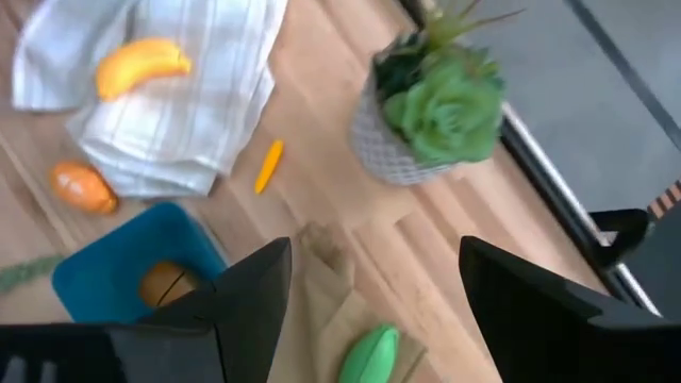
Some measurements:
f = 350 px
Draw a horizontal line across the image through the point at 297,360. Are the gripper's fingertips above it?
yes
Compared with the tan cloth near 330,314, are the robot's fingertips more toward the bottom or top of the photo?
top
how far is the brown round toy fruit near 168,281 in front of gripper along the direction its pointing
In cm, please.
18.4
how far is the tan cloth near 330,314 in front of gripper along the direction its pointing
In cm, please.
20.9
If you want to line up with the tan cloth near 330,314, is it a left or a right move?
left
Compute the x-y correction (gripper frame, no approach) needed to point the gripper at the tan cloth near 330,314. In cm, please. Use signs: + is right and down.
(-2.9, 20.1)
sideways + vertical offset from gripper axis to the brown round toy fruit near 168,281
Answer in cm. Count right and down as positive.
(-18.4, 14.1)
